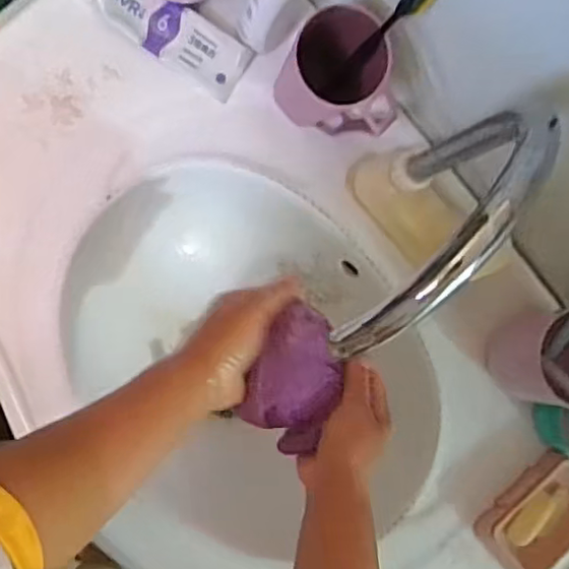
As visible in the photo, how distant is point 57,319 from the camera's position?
56.4 centimetres

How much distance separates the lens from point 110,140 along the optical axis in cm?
58.6

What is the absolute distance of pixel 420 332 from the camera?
0.65 metres

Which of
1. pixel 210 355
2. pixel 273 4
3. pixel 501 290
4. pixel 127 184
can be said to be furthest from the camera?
pixel 501 290

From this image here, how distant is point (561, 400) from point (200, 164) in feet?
1.24

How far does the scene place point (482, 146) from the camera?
48.0cm

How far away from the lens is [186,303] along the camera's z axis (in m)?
0.67

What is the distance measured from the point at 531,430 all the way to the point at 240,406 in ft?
1.05

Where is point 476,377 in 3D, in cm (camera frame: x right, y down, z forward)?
(18.3, 9.1, 64.6)

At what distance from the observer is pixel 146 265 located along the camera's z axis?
636 millimetres

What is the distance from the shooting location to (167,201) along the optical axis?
61.5cm

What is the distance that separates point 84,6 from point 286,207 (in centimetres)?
25.4

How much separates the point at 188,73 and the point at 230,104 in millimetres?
48

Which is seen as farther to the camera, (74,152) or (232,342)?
(74,152)

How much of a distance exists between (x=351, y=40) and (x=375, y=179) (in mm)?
131

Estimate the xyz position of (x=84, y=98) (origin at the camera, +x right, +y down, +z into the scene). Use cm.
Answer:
(-18.2, -16.9, 57.6)

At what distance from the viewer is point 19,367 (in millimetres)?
546

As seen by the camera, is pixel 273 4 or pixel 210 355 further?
pixel 273 4

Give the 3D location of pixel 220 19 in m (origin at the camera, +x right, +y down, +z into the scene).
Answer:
(-0.061, -0.246, 0.614)

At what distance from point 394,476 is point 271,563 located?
0.503 feet

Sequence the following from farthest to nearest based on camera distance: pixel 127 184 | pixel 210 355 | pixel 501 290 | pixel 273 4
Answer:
1. pixel 501 290
2. pixel 127 184
3. pixel 273 4
4. pixel 210 355

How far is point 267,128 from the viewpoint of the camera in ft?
2.07

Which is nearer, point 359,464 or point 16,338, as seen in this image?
point 359,464
